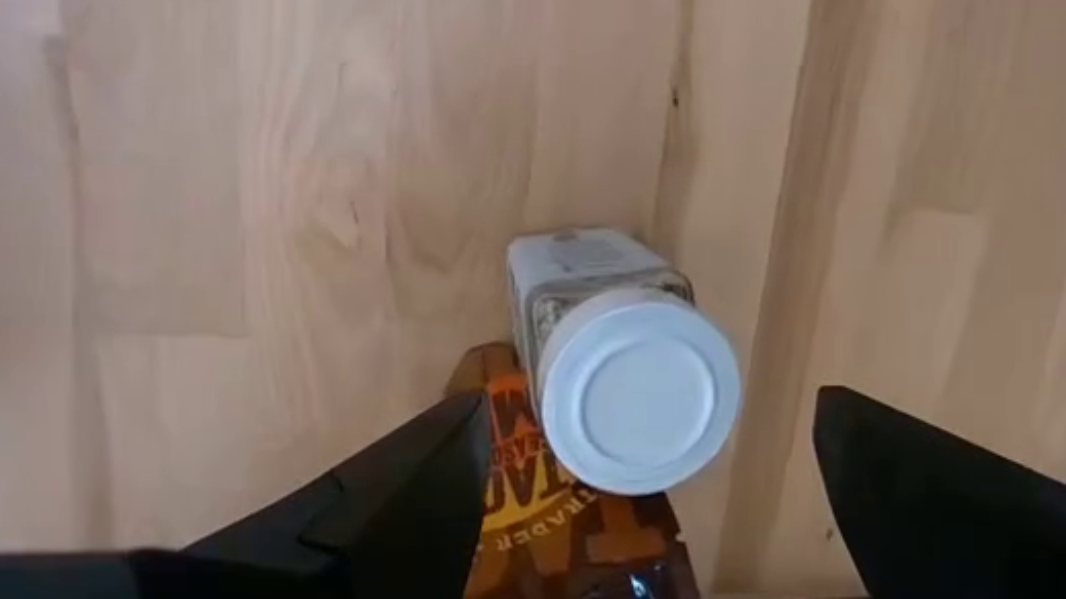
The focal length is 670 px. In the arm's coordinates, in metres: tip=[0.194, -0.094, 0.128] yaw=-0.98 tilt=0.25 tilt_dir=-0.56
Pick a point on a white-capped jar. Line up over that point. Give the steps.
White-capped jar: at (628, 355)
Where the gripper would land: (603, 369)
Error right in the picture: about 0.005 m
Error up in the picture: about 0.002 m
Picture right, in the arm's axes = (cos(yaw), sin(yaw)) = (cos(-0.98), sin(-0.98)) = (0.557, -0.830)
Picture up, in the arm's axes = (-sin(yaw), cos(yaw)) = (0.830, 0.557)
Move = error right * picture right + error up * picture up = 0.005 * (0.557, -0.830) + 0.002 * (0.830, 0.557) = (0.004, -0.003) m
Goal = tip + move = (0.194, -0.094) + (0.004, -0.003) = (0.198, -0.097) m
Length of the move = sqrt(0.004^2 + (-0.003)^2) = 0.005 m
Lined up before moving (within 0.02 m)? 0.005 < 0.02, so yes
